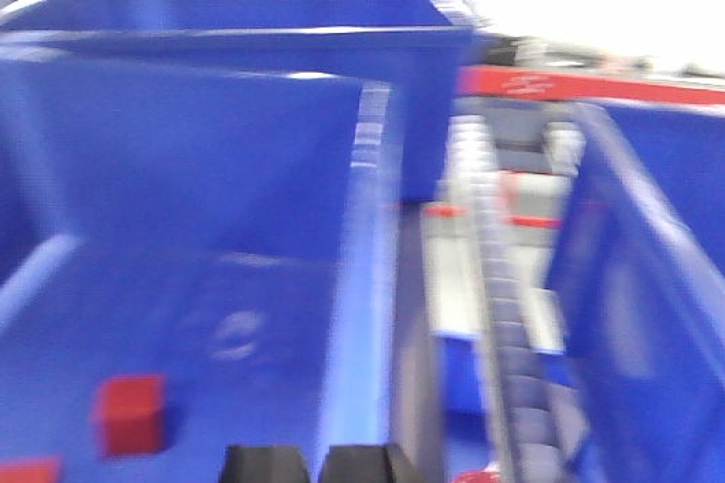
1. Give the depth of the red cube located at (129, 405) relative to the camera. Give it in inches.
Its depth is about 16 in.
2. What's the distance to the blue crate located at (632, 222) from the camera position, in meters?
Depth: 0.38 m.
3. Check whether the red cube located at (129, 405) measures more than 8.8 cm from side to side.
Nope.
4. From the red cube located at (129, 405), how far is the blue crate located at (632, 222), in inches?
I'd say 12 in.
